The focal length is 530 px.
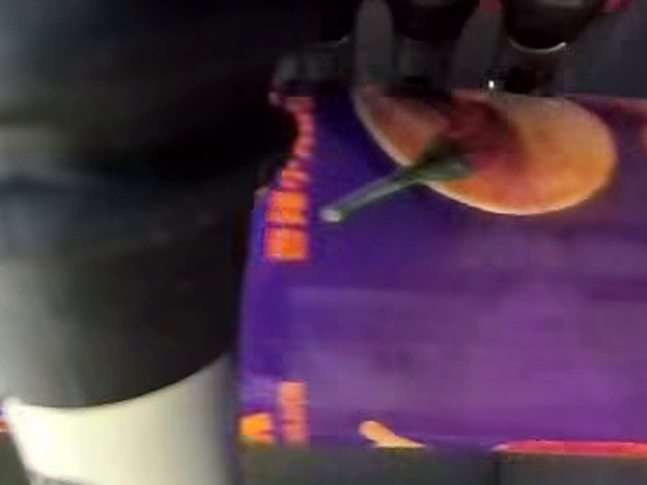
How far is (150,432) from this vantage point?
0.063 m

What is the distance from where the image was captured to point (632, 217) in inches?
3.32

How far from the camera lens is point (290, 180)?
0.278 ft

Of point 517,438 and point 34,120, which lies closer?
point 34,120

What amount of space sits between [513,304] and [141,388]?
56 mm

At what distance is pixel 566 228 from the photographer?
84 mm

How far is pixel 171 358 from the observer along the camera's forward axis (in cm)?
6.0

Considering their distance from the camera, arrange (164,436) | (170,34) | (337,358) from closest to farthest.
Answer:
(170,34), (164,436), (337,358)

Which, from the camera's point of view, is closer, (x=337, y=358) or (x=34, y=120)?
(x=34, y=120)

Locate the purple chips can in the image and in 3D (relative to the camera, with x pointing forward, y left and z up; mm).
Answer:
[566,293], at (83, -38, -8)

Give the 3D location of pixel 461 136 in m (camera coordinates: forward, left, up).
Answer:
(0.089, -0.023, 0.018)

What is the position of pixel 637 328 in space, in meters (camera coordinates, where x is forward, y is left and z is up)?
(0.083, -0.049, -0.014)

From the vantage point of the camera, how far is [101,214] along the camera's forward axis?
48 mm

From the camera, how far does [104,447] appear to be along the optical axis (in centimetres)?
6.3

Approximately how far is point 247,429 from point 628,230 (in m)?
0.070

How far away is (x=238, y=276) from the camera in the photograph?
62mm

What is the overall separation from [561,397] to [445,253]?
0.100 ft

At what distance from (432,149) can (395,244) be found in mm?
18
